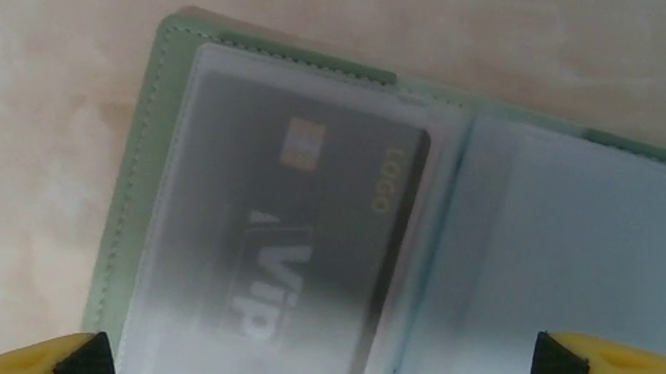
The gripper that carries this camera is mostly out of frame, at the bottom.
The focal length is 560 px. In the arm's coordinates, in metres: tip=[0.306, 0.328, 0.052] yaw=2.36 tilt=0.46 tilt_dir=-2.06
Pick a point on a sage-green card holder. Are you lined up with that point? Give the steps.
Sage-green card holder: at (343, 244)
Going straight down, the gripper lands at: (343, 304)
Gap right in the image ≈ 0.000 m
Gap up in the image ≈ 0.014 m
Image right, in the arm's axes = (cos(yaw), sin(yaw)) = (cos(2.36), sin(2.36)) = (-0.710, 0.704)
Image up, in the arm's axes = (-sin(yaw), cos(yaw)) = (-0.704, -0.710)
Move = gap right × image right + gap up × image up = 0.000 × (-0.710, 0.704) + 0.014 × (-0.704, -0.710) = (-0.010, -0.010) m
Target = tip + move = (0.306, 0.328) + (-0.010, -0.010) = (0.296, 0.318) m
Distance to move = √((-0.010)² + (-0.010)²) = 0.014 m
Lined up (within 0.02 m)? 0.014 < 0.02, so yes
